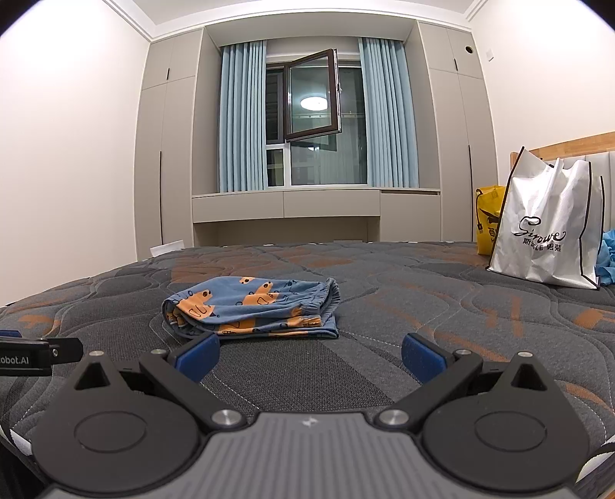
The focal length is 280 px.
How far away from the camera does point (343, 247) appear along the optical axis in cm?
129.0

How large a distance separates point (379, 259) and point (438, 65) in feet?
6.383

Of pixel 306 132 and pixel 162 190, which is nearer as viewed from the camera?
pixel 162 190

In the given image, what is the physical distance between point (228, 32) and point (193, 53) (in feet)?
1.448

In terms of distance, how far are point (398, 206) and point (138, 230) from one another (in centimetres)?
204.2

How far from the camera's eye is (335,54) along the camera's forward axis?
2.051 m

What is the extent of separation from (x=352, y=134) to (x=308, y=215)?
1.257m

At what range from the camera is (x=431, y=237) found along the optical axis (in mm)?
1965

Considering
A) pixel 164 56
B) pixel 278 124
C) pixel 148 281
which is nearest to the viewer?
pixel 148 281

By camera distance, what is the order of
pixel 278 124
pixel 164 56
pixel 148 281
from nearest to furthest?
1. pixel 148 281
2. pixel 164 56
3. pixel 278 124

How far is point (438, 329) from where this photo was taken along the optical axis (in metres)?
0.357

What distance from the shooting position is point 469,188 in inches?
74.42

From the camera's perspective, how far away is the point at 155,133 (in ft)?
6.206

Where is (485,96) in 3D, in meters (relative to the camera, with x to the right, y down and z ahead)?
(1.432, -1.394, 1.743)

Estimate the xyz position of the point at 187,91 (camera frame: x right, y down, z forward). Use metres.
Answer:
(-1.001, -1.393, 1.822)

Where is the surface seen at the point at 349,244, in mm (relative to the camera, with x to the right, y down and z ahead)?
(180, -100, 1376)

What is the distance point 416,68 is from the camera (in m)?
1.936

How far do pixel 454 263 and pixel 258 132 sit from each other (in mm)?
2108

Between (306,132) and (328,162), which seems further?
(328,162)

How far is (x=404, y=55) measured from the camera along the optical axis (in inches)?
83.51

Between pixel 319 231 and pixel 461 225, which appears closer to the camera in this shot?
pixel 461 225

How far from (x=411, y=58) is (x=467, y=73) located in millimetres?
562

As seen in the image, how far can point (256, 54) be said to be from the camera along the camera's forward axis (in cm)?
217.2
